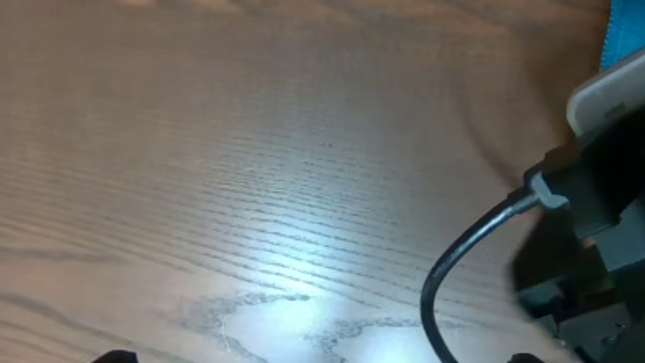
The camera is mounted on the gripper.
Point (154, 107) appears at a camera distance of 0.357 m.
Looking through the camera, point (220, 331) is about 0.385 m away.
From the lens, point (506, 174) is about 0.320 m away.
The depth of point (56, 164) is 0.383 m.
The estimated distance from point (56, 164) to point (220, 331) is 0.170 m.
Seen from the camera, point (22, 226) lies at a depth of 0.402 m.
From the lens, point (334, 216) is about 0.348 m away.
